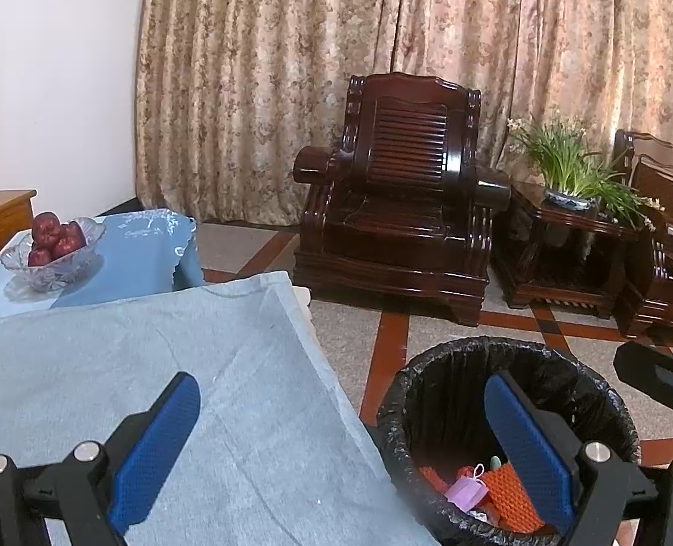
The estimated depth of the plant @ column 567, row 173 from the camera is 1.4 metres.
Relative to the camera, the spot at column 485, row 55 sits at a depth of 1.7 metres.
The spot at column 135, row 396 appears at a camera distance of 0.4 metres.
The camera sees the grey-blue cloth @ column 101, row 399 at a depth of 0.4 metres.
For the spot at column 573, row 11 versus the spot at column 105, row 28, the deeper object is the spot at column 105, row 28.
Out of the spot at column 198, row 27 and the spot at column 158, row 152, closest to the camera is the spot at column 198, row 27.
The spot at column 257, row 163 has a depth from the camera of 2.2 metres.
